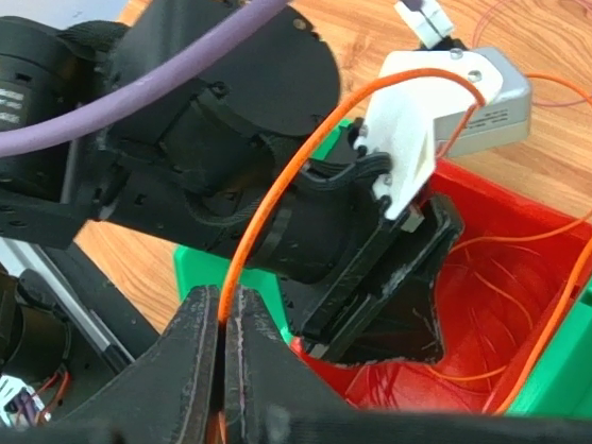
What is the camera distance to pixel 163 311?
575mm

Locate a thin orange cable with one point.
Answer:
(248, 234)

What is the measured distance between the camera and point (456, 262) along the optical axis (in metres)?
0.465

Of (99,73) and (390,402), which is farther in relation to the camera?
(390,402)

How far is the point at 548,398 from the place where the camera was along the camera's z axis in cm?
34.9

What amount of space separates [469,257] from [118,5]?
564 mm

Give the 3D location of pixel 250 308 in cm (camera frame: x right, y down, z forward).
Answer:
(-0.9, 1.6, 12.6)

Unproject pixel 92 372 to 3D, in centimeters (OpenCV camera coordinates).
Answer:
(-17.7, 13.1, 58.0)

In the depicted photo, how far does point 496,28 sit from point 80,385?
444 millimetres

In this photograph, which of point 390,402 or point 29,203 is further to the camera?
point 390,402

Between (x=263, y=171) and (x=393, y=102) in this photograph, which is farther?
(x=393, y=102)

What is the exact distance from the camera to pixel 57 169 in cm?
24.2

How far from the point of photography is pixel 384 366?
0.461 metres

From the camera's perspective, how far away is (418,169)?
11.10 inches

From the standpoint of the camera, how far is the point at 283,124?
0.735 ft

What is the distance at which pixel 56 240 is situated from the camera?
27.0 cm

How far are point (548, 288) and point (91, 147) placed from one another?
30.3 cm

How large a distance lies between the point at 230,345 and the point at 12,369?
20.09 inches
